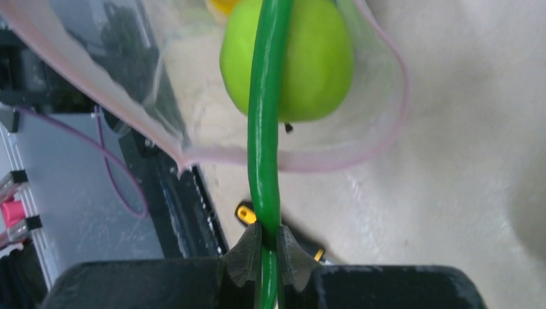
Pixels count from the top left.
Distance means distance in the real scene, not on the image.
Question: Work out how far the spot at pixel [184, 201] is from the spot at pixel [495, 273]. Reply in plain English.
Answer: Straight-line distance, the spot at pixel [184, 201] to the spot at pixel [495, 273]: 331 millimetres.

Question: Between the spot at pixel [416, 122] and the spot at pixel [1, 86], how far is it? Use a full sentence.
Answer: The distance from the spot at pixel [1, 86] to the spot at pixel [416, 122] is 362 millimetres.

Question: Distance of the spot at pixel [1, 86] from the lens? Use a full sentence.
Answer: In camera coordinates, the spot at pixel [1, 86] has a depth of 260 millimetres.

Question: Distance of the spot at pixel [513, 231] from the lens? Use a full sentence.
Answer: From the viewpoint of this photo, the spot at pixel [513, 231] is 204 millimetres away.

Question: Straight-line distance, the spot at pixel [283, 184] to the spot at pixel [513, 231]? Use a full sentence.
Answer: The segment joining the spot at pixel [283, 184] and the spot at pixel [513, 231] has a length of 191 millimetres.

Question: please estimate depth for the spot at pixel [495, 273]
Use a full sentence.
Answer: The spot at pixel [495, 273] sits 212 millimetres from the camera.

